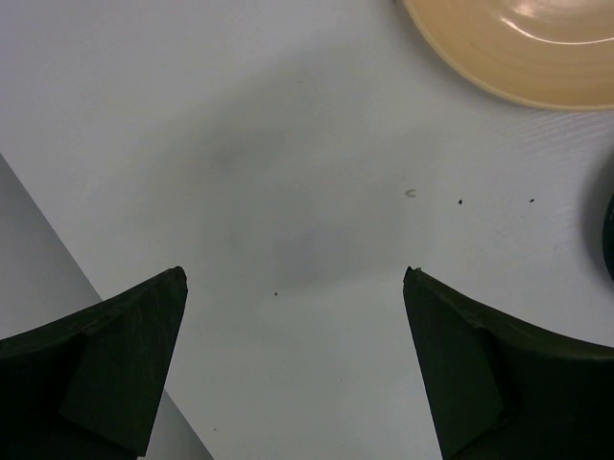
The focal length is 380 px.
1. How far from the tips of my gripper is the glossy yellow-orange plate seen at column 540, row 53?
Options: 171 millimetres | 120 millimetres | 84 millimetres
171 millimetres
